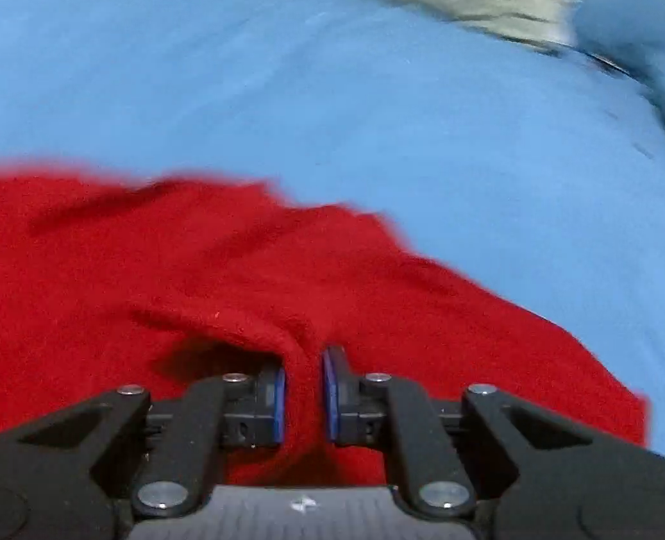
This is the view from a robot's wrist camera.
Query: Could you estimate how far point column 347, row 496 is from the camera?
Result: 6.1 cm
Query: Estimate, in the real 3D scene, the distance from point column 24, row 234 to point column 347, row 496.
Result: 20.3 cm
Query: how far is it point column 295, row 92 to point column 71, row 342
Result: 31.6 cm
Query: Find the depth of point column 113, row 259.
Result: 19.7 cm
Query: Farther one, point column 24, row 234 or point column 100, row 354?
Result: Point column 24, row 234
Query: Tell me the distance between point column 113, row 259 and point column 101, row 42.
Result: 35.4 cm
